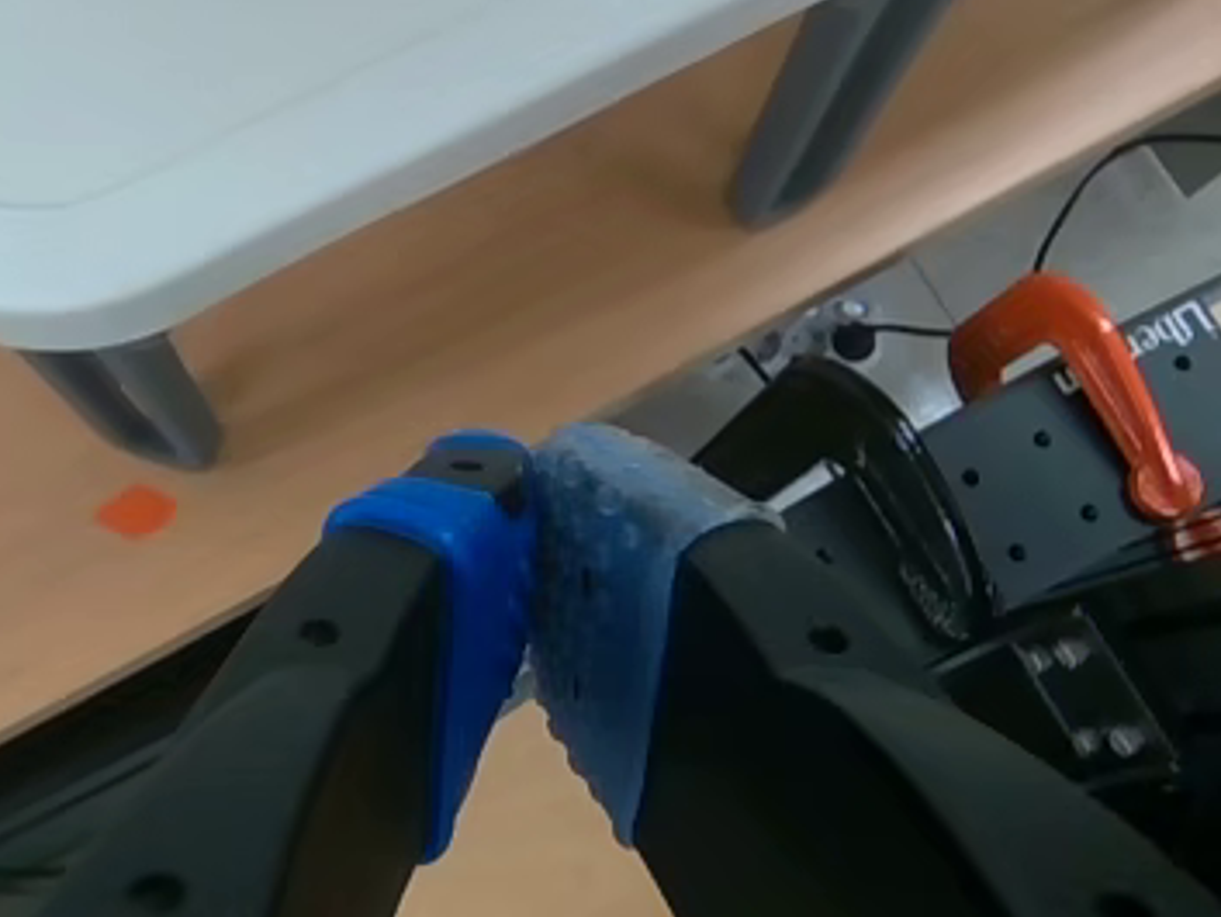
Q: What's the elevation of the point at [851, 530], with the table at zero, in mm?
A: 16
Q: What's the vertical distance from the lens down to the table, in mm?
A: 486
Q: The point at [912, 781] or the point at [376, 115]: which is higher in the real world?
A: point at [912, 781]
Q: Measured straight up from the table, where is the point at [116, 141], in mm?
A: 221
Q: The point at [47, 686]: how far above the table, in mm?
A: 0
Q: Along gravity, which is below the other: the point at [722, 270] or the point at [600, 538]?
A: point at [722, 270]
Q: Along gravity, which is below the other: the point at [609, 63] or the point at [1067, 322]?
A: point at [1067, 322]
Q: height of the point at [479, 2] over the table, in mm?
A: 220
